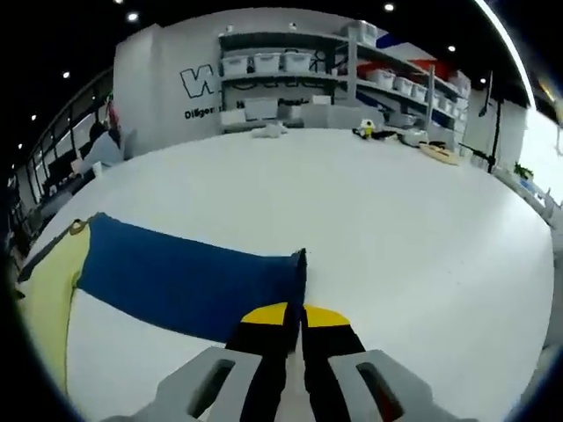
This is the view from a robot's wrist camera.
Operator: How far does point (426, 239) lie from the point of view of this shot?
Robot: It's about 20.3 cm away.
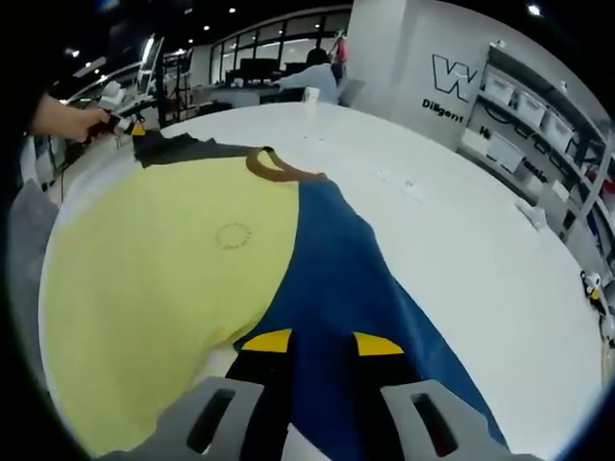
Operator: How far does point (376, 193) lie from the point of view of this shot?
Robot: It's about 26.2 cm away.
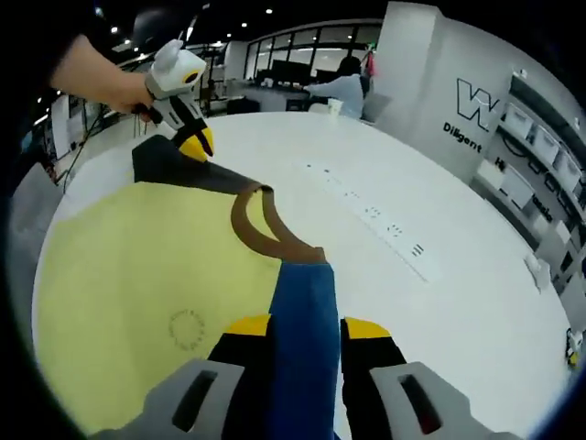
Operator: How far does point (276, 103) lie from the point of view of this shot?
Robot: It's about 188.0 cm away.
